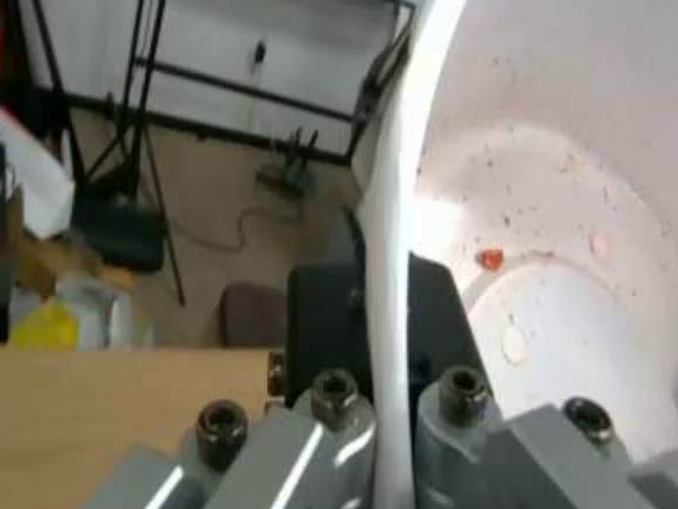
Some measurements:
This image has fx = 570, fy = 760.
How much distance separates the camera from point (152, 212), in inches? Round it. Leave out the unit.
85

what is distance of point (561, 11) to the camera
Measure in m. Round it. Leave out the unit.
0.21

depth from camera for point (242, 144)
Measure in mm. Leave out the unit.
3292

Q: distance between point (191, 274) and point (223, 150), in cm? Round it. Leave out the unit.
102

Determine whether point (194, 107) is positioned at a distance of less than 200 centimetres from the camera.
No

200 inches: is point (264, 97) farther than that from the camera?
No

